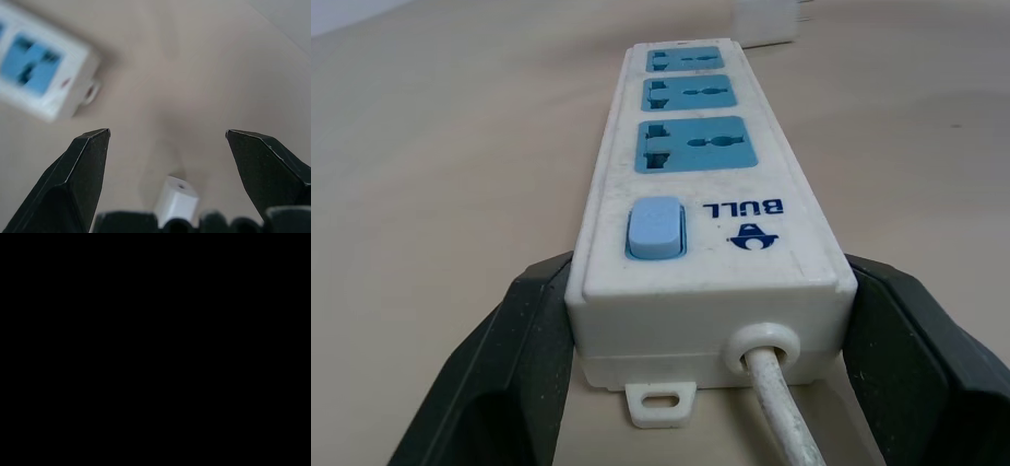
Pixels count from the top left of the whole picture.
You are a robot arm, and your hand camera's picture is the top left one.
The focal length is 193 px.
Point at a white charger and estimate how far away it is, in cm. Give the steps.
Position in the image: (177, 202)
Edge pixels: (158, 199), (194, 212)
Size in pixels = √((194 − 158)² + (212 − 199)²) = 38 px
Real size ≈ 3.3 cm
Distance from the camera = focal length × real size ÷ size in pixels = 193 × 3.3 ÷ 38 = 16.8 cm
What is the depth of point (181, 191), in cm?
16.3
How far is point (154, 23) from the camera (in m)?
0.175
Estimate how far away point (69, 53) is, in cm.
13.8
